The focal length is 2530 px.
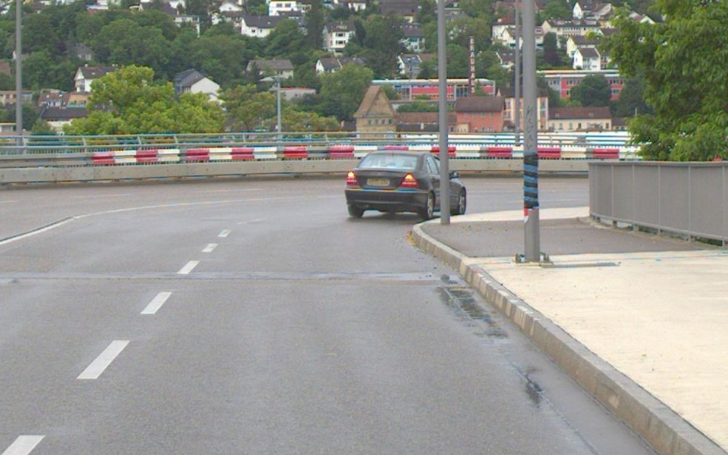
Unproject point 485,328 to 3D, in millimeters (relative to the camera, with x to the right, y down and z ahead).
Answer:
(957, 789, 20046)

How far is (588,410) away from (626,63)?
2572 cm

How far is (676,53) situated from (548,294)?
1846cm

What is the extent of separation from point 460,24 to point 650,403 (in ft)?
100

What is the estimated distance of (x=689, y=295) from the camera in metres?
20.9

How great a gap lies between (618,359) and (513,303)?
7.23 metres

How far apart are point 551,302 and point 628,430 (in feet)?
23.4

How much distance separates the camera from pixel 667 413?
501 inches

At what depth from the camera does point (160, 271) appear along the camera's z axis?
27.2m

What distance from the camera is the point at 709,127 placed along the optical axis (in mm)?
38296

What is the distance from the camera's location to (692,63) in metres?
38.5

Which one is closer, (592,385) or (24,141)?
(592,385)

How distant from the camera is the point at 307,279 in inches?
1033

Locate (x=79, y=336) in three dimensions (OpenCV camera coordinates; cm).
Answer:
(-210, 80, 1870)

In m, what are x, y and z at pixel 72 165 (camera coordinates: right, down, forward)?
(-7.28, -1.53, 63.04)

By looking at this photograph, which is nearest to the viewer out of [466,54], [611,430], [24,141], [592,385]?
[611,430]

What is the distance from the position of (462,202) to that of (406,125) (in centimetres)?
3114

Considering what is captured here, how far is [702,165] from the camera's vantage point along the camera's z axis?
32016 millimetres

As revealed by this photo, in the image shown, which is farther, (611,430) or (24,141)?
(24,141)

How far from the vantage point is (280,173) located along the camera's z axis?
7002 cm

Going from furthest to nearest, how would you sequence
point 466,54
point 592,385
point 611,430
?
point 466,54 > point 592,385 > point 611,430

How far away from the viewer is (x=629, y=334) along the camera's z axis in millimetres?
17078

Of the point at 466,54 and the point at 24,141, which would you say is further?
the point at 24,141
